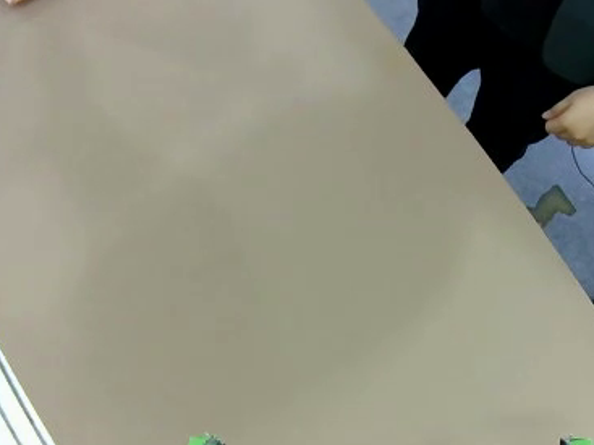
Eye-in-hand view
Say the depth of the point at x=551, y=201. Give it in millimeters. about 1649 mm
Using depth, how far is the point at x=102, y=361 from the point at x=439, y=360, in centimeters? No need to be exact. about 35 cm
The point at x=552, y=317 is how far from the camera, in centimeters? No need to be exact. about 64 cm
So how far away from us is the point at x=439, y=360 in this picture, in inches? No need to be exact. about 24 in
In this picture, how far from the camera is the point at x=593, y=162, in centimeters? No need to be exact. about 185 cm
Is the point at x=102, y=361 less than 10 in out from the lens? no
